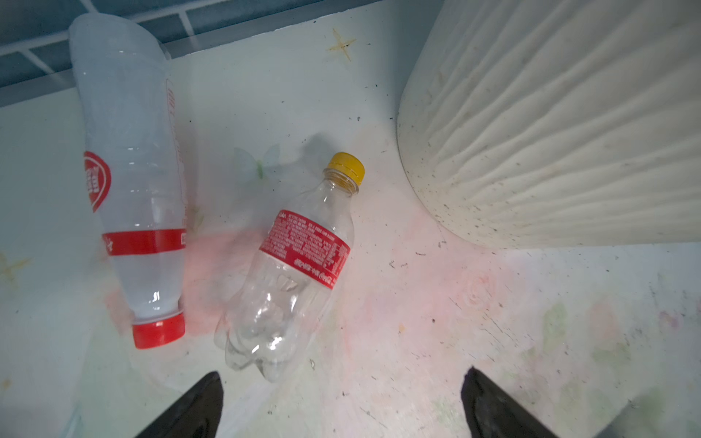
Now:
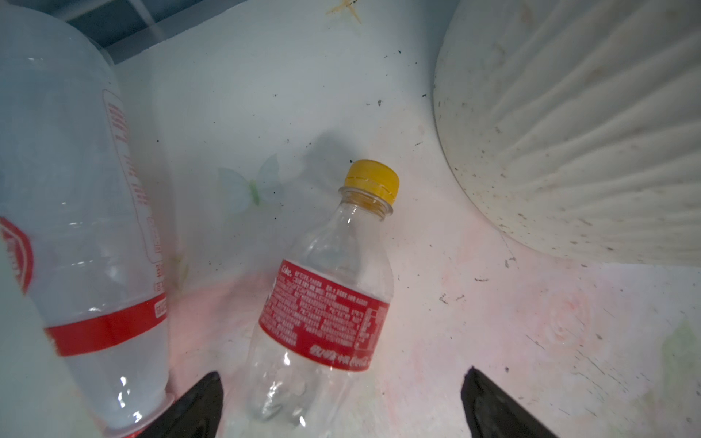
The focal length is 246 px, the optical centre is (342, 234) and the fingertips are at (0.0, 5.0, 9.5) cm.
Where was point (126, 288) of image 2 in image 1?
[162, 216]
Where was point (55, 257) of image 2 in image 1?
[123, 184]
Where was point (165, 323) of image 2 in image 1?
[184, 252]
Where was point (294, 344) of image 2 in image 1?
[284, 257]
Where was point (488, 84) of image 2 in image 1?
[424, 115]
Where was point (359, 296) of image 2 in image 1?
[330, 233]
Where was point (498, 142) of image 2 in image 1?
[429, 152]
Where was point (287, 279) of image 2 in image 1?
[283, 219]
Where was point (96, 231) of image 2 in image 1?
[150, 172]
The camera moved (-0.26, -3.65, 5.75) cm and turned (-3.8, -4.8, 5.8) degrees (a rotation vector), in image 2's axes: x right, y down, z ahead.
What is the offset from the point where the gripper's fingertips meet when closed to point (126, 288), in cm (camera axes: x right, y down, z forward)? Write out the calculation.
In image 1: (162, 216)
Lens distortion: small, but non-square pixels can throw off triangulation
Depth: about 12.0 cm
Right of the camera: about -10.6 cm
Down from the camera: about 2.4 cm
Offset = (right, down, depth) - fingertips = (-10.6, 2.4, 12.0) - (0.0, 5.0, 9.5) = (-10.6, -2.6, 2.5) cm
Is that point where the fingertips would close? no
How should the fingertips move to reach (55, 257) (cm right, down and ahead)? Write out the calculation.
In image 1: (123, 184)
Lens distortion: small
Without the rotation = (123, 184) rotated by (3.8, 4.8, -5.8) degrees = (151, 191)
Shift in x = 151 - 55 = 96 px
Pixels from centre = 151 - 342 = -191 px
Depth = (focal length * move right - pixels from centre * move ahead) / shift = (246 * (-0.26) - (-191) * 5.75) / 96 = (-63.96 - (-1098.25)) / 96 = 1034.29 / 96 = 10.8 cm
Right of the camera = (x - centre x) * depth / focal length = (55 - 342) * 10.8 / 246 = -12.6 cm
Down from the camera = (y - centre y) * depth / focal length = (257 - 234) * 10.8 / 246 = 1.0 cm
Offset = (right, down, depth) - fingertips = (-12.6, 1.0, 10.8) - (0.0, 5.0, 9.5) = (-12.6, -4.0, 1.3) cm
Is that point where the fingertips would close? no
